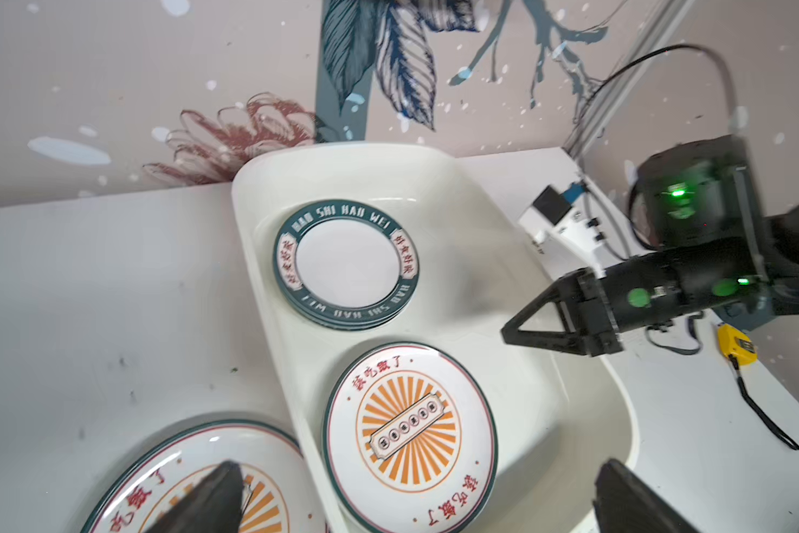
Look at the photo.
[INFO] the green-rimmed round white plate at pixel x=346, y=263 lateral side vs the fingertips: left
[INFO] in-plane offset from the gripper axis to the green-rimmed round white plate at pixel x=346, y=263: 9.1 centimetres left / 11.8 centimetres down
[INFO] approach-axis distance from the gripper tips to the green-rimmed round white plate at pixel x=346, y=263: 35.7 centimetres
